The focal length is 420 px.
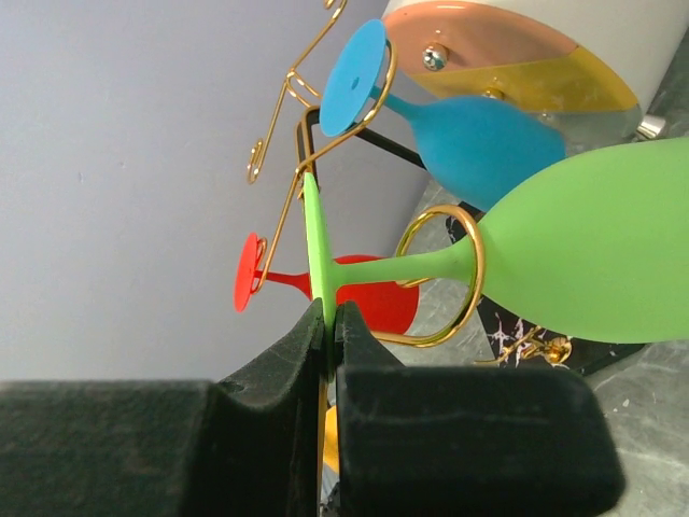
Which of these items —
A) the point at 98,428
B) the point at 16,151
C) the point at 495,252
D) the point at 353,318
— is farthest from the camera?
the point at 16,151

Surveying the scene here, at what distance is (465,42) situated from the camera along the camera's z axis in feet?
1.062

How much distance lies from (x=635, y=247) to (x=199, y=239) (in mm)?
574

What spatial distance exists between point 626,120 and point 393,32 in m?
0.204

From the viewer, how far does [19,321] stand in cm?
57.0

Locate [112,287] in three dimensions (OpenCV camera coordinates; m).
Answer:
(-0.341, 0.045, 0.596)

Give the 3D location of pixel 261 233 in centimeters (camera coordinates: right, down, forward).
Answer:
(-14.0, -3.4, 64.6)

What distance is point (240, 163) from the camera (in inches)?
23.40

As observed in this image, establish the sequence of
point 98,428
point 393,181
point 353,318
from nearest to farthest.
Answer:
point 98,428
point 353,318
point 393,181

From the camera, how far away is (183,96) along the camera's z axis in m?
0.537

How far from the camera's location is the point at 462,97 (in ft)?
0.990

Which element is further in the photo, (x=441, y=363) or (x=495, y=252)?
(x=441, y=363)

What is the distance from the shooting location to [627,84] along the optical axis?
298mm

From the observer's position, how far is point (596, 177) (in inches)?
5.80

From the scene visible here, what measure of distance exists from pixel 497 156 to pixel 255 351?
0.559m

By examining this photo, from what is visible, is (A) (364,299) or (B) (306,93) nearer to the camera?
(A) (364,299)

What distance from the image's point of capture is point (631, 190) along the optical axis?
0.462ft

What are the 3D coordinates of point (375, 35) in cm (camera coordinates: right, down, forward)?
(1.4, -13.3, 25.4)

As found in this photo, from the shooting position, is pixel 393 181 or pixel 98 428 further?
pixel 393 181

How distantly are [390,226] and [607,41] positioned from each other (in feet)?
1.520

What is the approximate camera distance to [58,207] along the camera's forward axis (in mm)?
532

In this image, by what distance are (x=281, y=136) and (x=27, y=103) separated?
0.298 m

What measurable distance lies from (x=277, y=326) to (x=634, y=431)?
52.5cm
